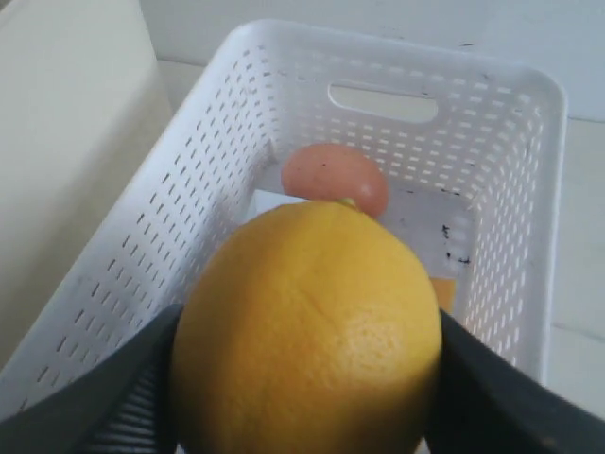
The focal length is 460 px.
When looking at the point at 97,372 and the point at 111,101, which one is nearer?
the point at 97,372

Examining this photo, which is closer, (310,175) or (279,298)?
(279,298)

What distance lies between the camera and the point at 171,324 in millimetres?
102

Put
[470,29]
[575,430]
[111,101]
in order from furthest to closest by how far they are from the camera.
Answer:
[470,29], [111,101], [575,430]

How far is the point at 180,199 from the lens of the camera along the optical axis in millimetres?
199

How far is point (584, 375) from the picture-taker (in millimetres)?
216

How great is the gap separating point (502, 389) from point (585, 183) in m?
0.235

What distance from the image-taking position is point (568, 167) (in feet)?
0.907

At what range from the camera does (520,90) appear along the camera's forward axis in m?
0.196

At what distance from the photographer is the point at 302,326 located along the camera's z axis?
3.02 inches

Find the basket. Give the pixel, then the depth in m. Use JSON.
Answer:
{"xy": [190, 189], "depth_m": 0.205}

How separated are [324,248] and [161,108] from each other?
7.79 inches

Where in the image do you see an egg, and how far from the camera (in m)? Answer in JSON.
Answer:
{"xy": [333, 176], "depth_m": 0.229}

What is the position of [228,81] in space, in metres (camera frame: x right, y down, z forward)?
(-0.033, -0.058, 0.214)

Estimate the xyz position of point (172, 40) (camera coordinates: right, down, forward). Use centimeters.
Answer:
(-9.0, -11.9, 33.1)

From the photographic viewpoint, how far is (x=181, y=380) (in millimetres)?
87

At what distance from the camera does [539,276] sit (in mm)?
146

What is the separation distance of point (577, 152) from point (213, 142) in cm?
21.7

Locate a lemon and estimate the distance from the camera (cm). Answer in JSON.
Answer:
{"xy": [307, 331], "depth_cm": 7.6}

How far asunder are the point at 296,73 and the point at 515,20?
0.124 m
